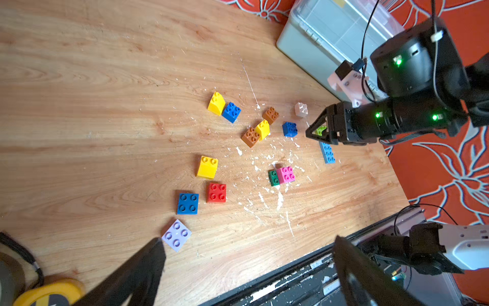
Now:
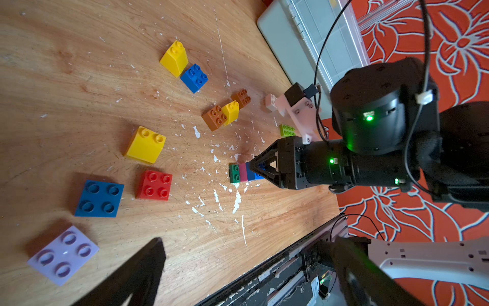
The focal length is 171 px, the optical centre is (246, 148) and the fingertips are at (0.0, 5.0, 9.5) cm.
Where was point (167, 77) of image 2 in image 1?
[213, 117]
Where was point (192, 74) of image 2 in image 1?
[229, 110]
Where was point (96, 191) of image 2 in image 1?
[185, 199]
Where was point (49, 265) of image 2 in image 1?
[170, 240]
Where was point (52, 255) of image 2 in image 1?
[171, 235]
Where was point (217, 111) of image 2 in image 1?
[251, 132]
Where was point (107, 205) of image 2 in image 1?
[191, 206]
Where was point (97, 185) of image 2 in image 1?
[185, 195]
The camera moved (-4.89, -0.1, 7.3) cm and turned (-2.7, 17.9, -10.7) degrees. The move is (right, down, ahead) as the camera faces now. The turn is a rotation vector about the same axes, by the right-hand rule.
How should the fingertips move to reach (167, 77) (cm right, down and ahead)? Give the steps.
Match in image 1: (213, 117)
Lens distortion: small, but non-square pixels can throw off triangulation
Depth: about 26.8 cm
Right of the camera: about -12.5 cm
Down from the camera: about -10.4 cm
Offset = (right, down, depth) - fingertips = (-12.5, -10.4, 26.8) - (0.0, 5.0, 9.5) = (-12.5, -15.4, 17.3) cm
Would closing now pinch that exact spot? no
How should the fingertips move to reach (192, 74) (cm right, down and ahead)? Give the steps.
Match in image 1: (229, 110)
Lens distortion: small, but non-square pixels can throw off triangulation
Depth: about 27.5 cm
Right of the camera: about -8.8 cm
Down from the camera: about -11.0 cm
Offset = (right, down, depth) - fingertips = (-8.8, -11.0, 27.5) - (0.0, 5.0, 9.5) = (-8.8, -16.0, 18.0) cm
Would closing now pinch that exact spot? no
